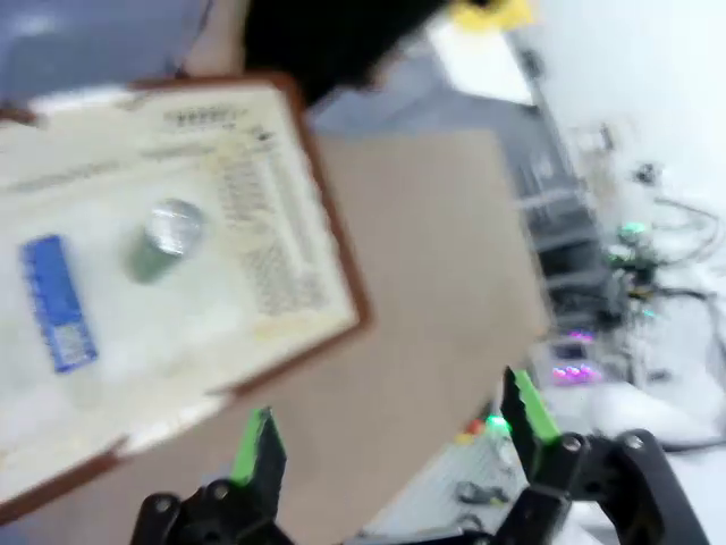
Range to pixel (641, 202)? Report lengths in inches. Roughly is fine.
Roughly 112 in.
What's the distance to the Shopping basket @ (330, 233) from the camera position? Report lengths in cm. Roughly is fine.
37 cm.
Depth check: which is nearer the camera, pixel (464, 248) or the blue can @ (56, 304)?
That would be the blue can @ (56, 304).
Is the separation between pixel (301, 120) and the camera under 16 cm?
No.
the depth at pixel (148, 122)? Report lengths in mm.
Depth: 300 mm.
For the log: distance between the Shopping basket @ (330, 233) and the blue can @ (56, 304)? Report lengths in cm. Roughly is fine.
Around 27 cm, point to point.
